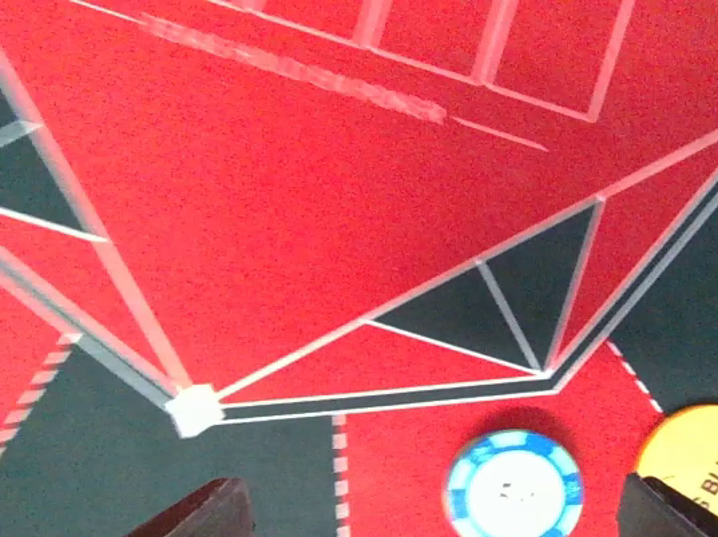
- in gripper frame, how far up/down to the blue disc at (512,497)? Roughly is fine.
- down: 0.04 metres
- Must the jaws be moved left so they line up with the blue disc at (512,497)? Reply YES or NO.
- NO
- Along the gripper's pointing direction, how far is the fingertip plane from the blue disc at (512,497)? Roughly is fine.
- 0.05 metres
